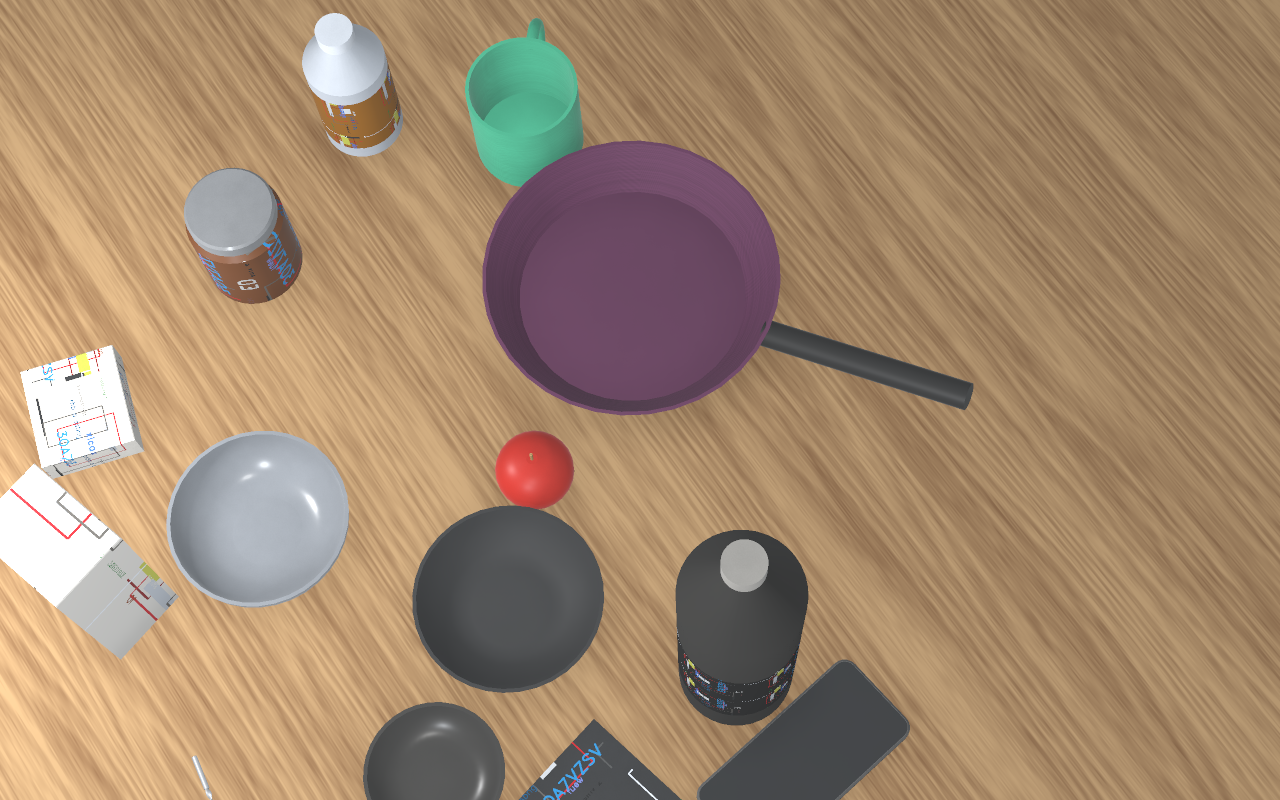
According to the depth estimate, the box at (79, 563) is 4.6 ft from the camera.
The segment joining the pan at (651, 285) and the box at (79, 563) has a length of 1.7 ft.
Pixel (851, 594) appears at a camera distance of 5.1 ft.
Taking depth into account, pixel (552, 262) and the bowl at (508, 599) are 0.9 ft apart.
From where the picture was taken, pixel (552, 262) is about 5.5 ft away.
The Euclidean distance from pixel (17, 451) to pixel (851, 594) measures 2.2 ft.
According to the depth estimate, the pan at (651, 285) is 5.4 ft from the camera.
